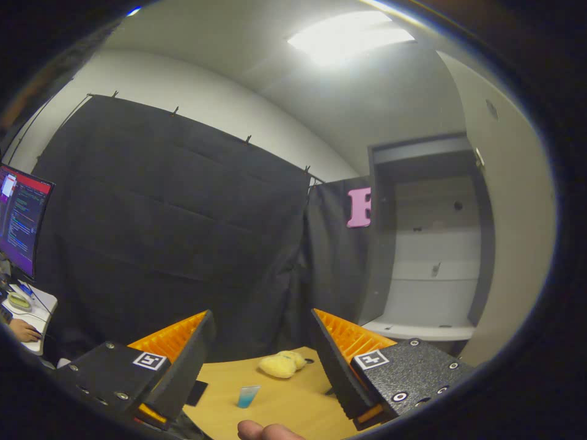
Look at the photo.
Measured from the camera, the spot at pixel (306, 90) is one hundred ninety-one centimetres away.
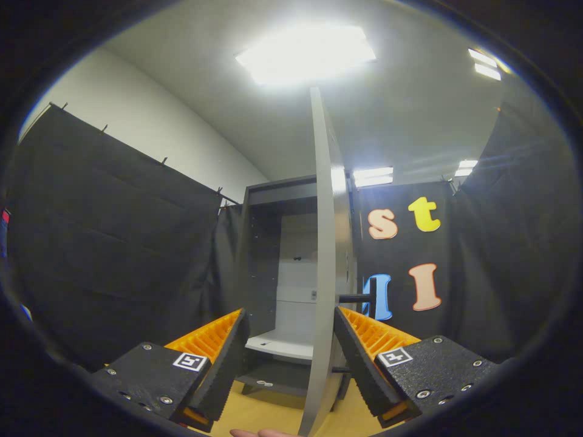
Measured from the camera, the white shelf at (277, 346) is fifty-five centimetres away.
